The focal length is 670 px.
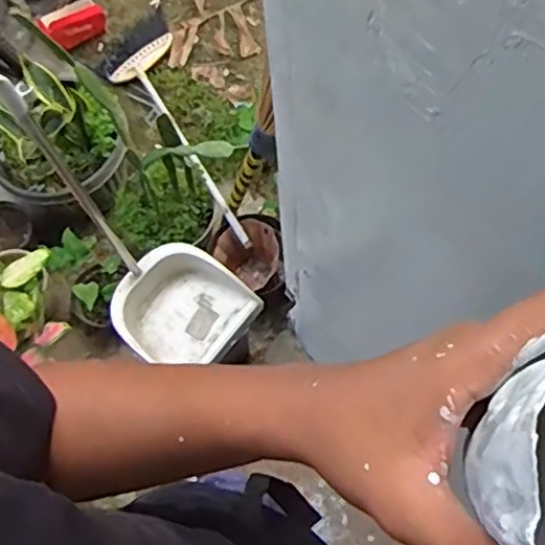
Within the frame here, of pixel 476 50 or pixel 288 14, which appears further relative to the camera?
pixel 288 14

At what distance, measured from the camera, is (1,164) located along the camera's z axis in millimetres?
1665

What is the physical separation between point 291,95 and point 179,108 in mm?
1329

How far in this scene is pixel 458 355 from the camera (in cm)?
26.7

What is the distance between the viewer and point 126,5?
208.4 centimetres

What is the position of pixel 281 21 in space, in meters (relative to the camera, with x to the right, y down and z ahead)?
(0.009, -0.239, 0.632)

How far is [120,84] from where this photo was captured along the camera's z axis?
199.9 centimetres

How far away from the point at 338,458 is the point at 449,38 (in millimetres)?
314

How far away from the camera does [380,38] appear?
1.725ft

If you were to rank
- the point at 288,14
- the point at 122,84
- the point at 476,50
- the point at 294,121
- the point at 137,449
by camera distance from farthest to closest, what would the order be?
the point at 122,84
the point at 294,121
the point at 288,14
the point at 476,50
the point at 137,449

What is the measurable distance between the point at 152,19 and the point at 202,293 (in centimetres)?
105.9

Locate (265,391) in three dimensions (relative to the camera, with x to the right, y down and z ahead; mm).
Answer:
(-3, 59, 334)

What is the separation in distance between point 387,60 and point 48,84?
124.3 cm

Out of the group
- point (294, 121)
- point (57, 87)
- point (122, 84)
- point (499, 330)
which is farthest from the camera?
point (122, 84)

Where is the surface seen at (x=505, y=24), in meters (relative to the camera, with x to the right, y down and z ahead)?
(0.146, -0.155, 0.408)

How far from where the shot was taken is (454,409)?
26.7 centimetres

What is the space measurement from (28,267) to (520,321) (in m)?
1.392

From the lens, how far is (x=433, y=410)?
269 millimetres

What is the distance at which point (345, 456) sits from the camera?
285mm

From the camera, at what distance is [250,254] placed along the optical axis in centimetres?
171.5

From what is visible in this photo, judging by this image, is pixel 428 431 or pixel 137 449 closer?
pixel 428 431

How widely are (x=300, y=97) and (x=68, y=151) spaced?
1.084m

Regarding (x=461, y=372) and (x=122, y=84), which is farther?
(x=122, y=84)
